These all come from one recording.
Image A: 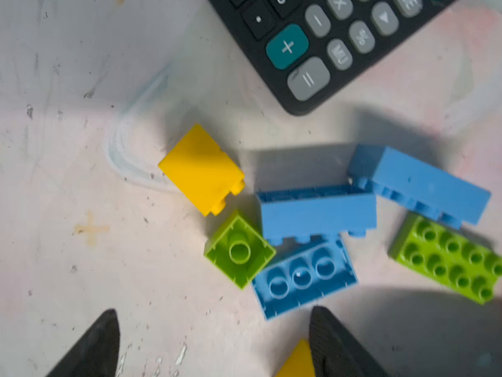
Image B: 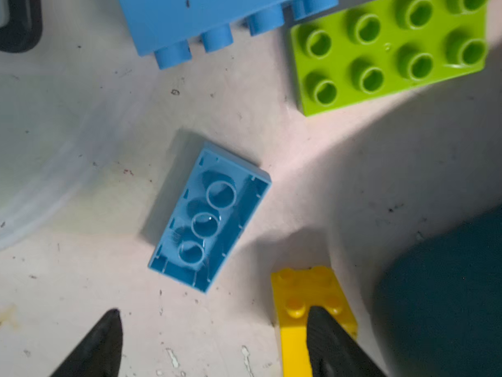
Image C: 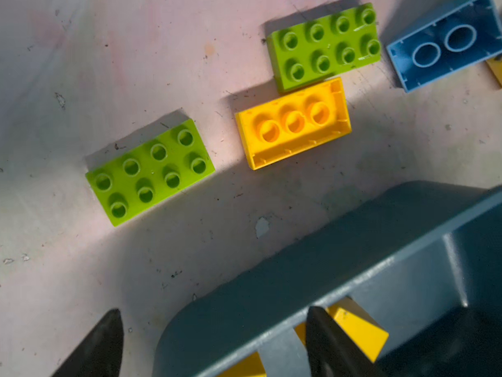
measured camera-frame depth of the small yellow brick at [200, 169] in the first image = 15.4 centimeters
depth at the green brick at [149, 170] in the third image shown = 15.3 centimeters
